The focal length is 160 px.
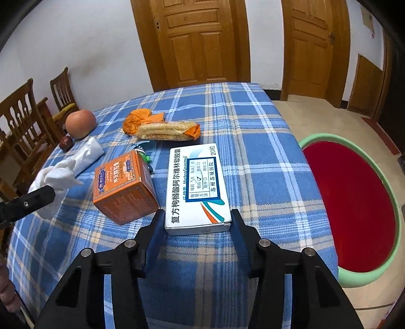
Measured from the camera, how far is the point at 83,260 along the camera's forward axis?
0.175 ft

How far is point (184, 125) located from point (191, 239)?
0.396 feet

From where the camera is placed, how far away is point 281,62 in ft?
3.50

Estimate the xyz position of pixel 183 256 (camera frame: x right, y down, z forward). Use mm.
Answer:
(-12, 64, 109)

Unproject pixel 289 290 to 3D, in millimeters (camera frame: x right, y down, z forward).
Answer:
(66, 86, 76)

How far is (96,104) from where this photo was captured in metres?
1.41

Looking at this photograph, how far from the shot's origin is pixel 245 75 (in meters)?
1.23

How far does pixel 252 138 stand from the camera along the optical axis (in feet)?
0.60

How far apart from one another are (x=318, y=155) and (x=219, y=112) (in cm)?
18.9

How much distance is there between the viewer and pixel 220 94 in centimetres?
28.3

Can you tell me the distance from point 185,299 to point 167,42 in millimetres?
1802

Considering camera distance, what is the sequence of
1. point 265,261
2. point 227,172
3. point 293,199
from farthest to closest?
point 227,172, point 293,199, point 265,261

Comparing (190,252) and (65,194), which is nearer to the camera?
(190,252)

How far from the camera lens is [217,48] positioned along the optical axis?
3.936 ft

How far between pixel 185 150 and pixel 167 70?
1.69m

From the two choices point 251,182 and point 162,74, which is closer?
point 251,182

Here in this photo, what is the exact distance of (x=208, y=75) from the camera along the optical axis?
4.751 feet
